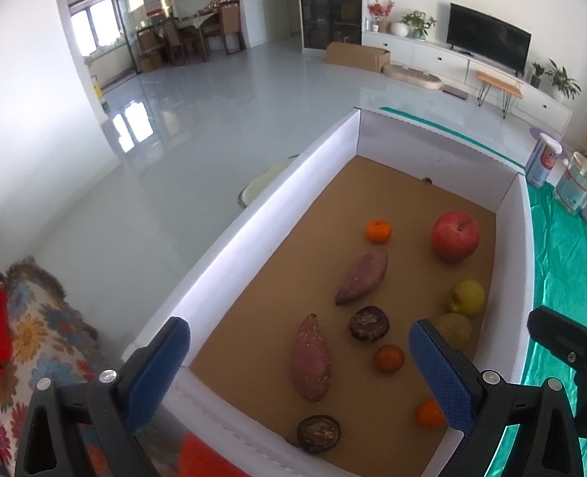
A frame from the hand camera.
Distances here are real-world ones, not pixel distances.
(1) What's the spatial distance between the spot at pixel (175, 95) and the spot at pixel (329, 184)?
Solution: 262.2 centimetres
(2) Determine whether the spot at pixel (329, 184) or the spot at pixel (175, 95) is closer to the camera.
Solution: the spot at pixel (329, 184)
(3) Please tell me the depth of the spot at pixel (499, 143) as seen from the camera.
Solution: 144.3 centimetres
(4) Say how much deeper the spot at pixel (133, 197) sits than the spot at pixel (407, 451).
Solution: 113.0 centimetres
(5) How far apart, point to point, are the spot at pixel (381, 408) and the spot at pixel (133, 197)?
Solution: 154.1 centimetres
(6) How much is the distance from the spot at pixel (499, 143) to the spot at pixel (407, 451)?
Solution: 211.7 centimetres
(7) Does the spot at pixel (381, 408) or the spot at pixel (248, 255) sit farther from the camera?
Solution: the spot at pixel (248, 255)
